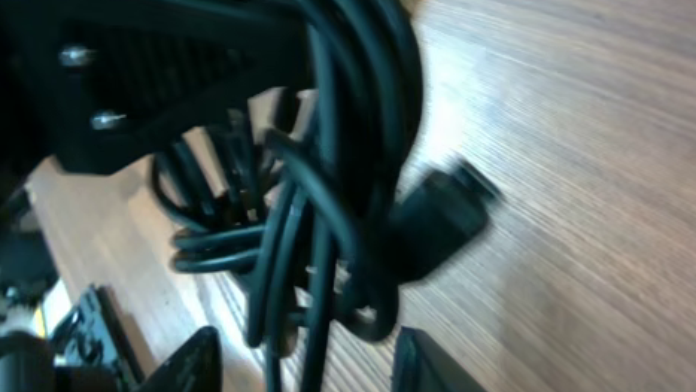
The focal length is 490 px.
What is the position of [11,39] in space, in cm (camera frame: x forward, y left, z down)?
(11.6, 8.7, -4.0)

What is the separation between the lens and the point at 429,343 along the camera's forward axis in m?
0.086

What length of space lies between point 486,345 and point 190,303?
0.983 ft

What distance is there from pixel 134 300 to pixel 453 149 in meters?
0.390

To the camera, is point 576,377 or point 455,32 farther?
point 455,32

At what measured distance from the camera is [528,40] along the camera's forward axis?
0.402m

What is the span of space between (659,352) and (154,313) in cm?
45.1

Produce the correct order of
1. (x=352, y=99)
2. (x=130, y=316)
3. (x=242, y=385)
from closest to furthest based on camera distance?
(x=352, y=99) → (x=242, y=385) → (x=130, y=316)

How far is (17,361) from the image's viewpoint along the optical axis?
14.91 inches

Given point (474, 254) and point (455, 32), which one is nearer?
point (474, 254)

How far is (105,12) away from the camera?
0.377ft

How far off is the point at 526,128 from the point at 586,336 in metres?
0.153

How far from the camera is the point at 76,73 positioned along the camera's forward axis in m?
0.124

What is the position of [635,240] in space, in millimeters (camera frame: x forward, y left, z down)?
(320, -182, 28)

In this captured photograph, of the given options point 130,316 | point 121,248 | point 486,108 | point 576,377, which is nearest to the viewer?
point 576,377

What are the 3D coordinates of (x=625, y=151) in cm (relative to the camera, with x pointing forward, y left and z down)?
(34.0, -18.8, -3.1)

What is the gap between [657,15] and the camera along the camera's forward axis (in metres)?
0.357

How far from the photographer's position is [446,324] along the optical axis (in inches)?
14.24

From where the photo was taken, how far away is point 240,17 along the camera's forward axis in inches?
4.72

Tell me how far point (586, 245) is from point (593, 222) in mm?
16

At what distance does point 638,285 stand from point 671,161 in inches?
3.30

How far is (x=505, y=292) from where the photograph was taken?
348mm

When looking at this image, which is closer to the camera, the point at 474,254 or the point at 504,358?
the point at 504,358
